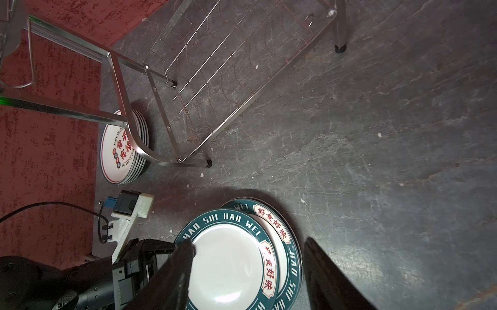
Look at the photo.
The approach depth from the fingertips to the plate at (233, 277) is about 117 millimeters.
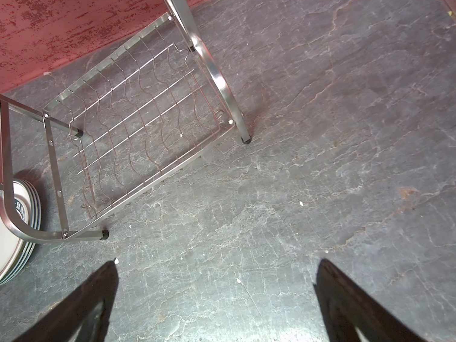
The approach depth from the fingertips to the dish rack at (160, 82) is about 395 millimeters.
